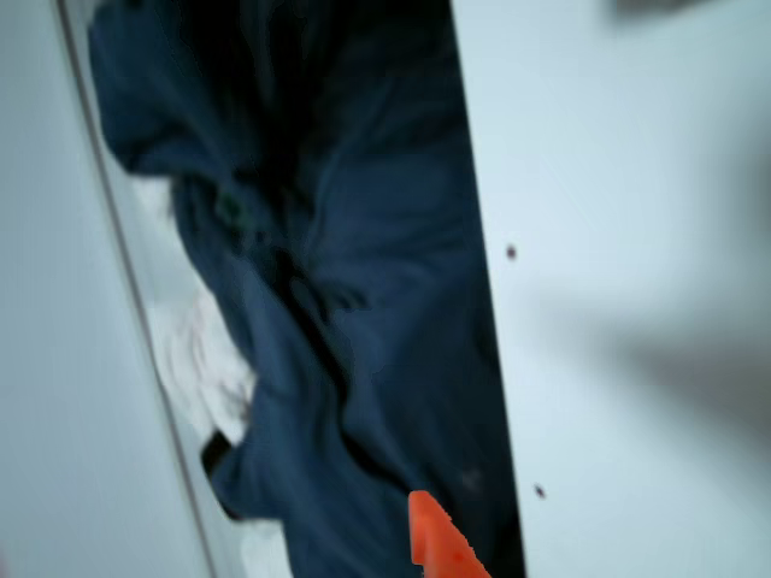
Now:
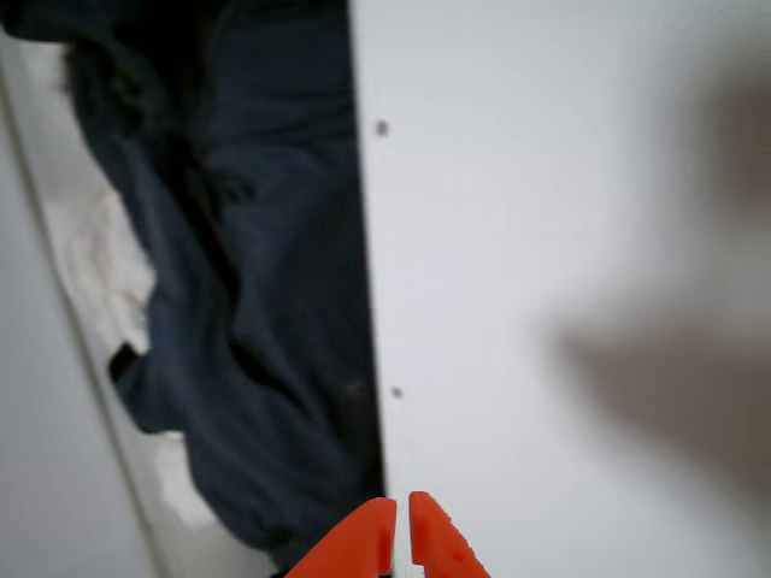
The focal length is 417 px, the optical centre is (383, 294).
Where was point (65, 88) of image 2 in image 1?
[168, 209]
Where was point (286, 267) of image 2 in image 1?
[398, 365]
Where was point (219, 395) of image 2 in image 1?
[330, 488]
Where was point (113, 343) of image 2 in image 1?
[205, 432]
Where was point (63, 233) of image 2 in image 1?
[162, 332]
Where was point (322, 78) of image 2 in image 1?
[427, 201]
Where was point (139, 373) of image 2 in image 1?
[236, 463]
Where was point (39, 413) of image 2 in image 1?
[135, 505]
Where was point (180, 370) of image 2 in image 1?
[291, 463]
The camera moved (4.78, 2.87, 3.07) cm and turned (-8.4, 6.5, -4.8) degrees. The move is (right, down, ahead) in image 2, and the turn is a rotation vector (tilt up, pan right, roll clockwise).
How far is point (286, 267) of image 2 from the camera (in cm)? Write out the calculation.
Same point in image 1: (398, 365)
Lens distortion: small
Without the rotation = (398, 365) rotated by (8.4, -6.5, 4.8) degrees = (347, 302)
Shift in x = 347 − 286 = 61 px
Pixels from centre = 347 − 383 = -36 px
Depth = (focal length × move right − pixels from centre × move ahead) / shift = (417 × 4.78 − (-36) × 3.07) / 61 = (1993.26 − (-110.52)) / 61 = 2103.78 / 61 = 34.5 cm
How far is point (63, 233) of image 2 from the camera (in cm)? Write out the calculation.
Same point in image 1: (162, 332)
Lens distortion: small
Without the rotation = (162, 332) rotated by (8.4, -6.5, 4.8) degrees = (97, 249)
Shift in x = 97 − 63 = 34 px
Pixels from centre = 97 − 383 = -286 px
Depth = (focal length × move right − pixels from centre × move ahead) / shift = (417 × 4.78 − (-286) × 3.07) / 34 = (1993.26 − (-878.02)) / 34 = 2871.28 / 34 = 84.4 cm
